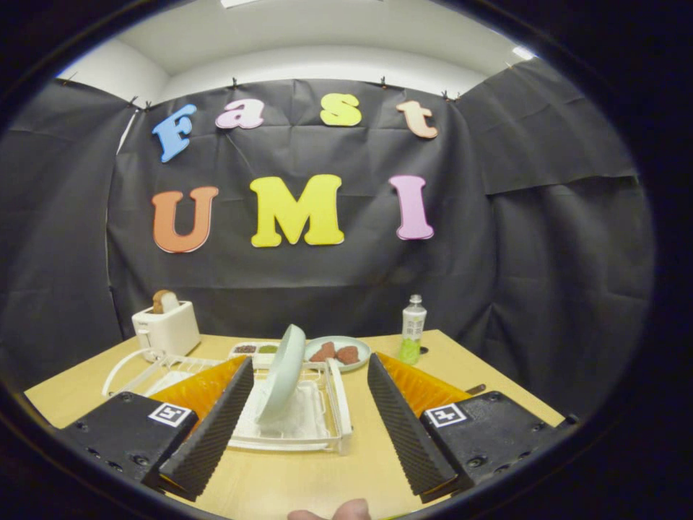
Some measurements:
**Kindly provide the distance between the spot at pixel 219,304 and the bottle @ 413,321. In metres, please. Roughly is fine. Format: JSON**
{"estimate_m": 0.65}

**How far back from the lens is the bottle @ 413,321? In metres, please. Roughly is fine. Format: JSON**
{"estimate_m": 0.54}

**How much distance separates the camera from the spot at pixel 476,378? In metres, please. Roughly is fine. Format: JSON**
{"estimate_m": 0.41}

**Is the separation between the spot at pixel 245,183 and the camera under 0.53 meters? Format: JSON**
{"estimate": false}

**Camera-to-spot at pixel 291,301 range? In metres, please. Roughly is fine. Format: JSON**
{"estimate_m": 0.78}

**How far away does the spot at pixel 268,435 sit from the point where this was shot? In metres, please. Roughly is fine. Format: JSON**
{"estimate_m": 0.23}

**camera to the spot at pixel 219,304 distance pls
In metres, please. Roughly is fine. Format: JSON**
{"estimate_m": 0.73}

